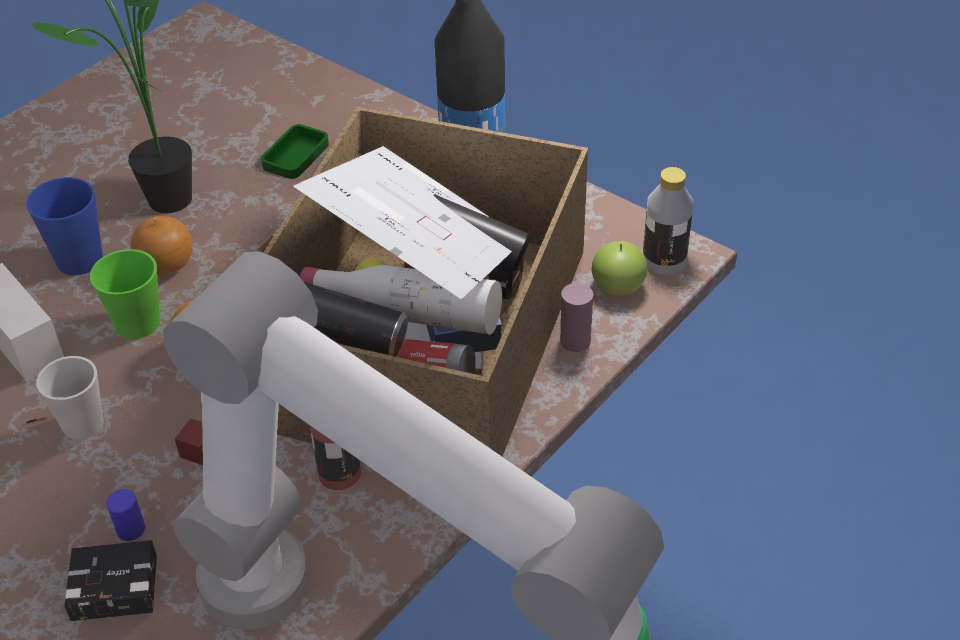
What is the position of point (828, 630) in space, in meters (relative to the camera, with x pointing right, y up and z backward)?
(0.614, -0.547, -2.356)

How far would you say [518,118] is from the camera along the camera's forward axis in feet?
11.286

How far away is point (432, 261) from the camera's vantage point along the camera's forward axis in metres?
1.412

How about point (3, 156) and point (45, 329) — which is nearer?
point (45, 329)

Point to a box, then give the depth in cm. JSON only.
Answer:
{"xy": [111, 580], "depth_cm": 135.5}

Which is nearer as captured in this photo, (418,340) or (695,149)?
(418,340)

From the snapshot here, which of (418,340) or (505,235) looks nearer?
(418,340)

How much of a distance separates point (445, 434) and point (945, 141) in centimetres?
265.3

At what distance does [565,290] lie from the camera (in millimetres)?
1571

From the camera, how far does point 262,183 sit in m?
1.850

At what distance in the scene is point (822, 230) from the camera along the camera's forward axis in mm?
3109

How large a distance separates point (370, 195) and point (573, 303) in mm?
269

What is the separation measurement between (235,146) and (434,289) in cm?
57.1

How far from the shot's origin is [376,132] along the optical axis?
1.696m

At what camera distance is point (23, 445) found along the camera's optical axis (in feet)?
4.996

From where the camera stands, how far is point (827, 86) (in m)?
3.512

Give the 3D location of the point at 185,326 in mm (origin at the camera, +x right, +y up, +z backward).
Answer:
(-226, -5, -1027)

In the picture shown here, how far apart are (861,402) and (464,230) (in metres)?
1.449

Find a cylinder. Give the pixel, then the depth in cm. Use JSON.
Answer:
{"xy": [576, 317], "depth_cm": 156.8}
